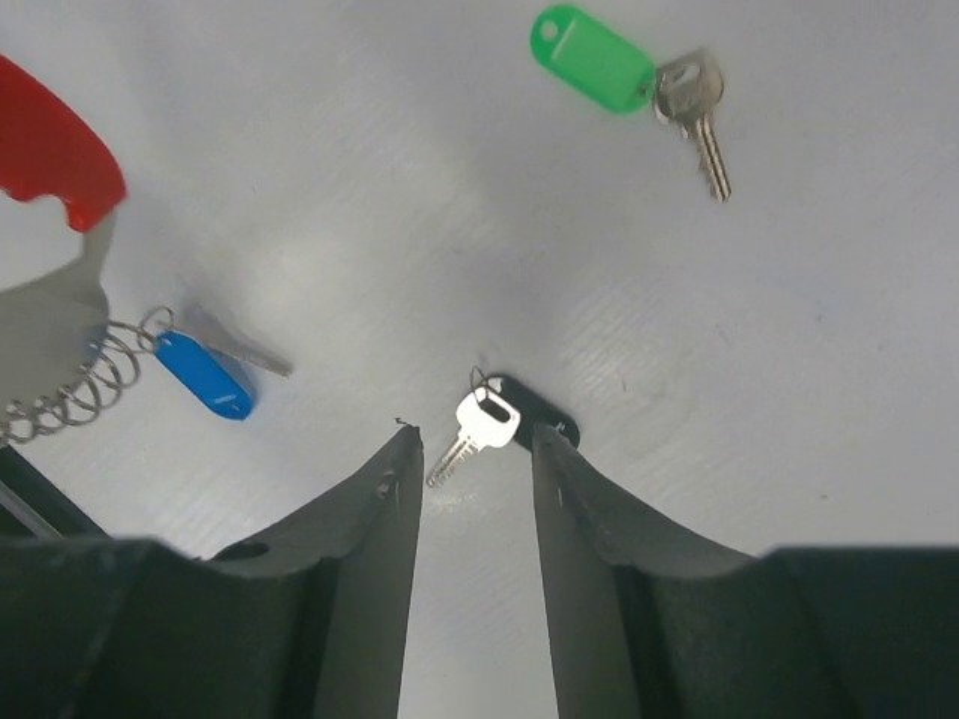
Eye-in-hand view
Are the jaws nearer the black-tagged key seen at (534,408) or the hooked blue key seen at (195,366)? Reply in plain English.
Pretty sure it's the black-tagged key.
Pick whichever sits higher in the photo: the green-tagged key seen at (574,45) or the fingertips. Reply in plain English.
In the photo, the green-tagged key seen at (574,45) appears higher than the fingertips.
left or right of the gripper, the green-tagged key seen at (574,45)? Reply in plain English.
I'd say right.
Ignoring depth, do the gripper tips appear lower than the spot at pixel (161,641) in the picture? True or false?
False.
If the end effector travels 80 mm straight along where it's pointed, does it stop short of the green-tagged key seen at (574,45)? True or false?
True
